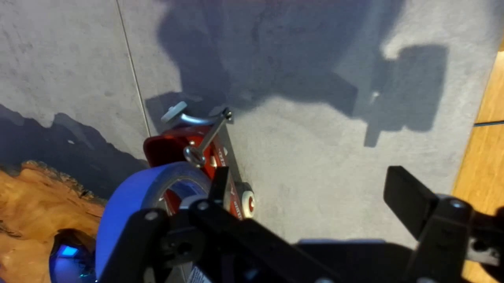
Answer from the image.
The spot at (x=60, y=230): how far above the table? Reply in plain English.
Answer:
It's 0.018 meters up.
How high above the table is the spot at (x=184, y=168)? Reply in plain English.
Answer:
Its height is 0.047 meters.
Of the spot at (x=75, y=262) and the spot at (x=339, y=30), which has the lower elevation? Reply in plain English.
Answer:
The spot at (x=339, y=30) is lower.
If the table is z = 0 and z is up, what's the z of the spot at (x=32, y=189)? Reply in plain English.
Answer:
It's 0.022 meters up.
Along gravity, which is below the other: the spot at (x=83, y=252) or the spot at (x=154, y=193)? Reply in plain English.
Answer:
The spot at (x=83, y=252) is lower.
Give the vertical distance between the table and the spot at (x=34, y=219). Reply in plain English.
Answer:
Its height is 0.029 meters.
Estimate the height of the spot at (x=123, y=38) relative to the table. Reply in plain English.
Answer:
It's 0.000 meters up.
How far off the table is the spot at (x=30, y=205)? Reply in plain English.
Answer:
Its height is 0.026 meters.
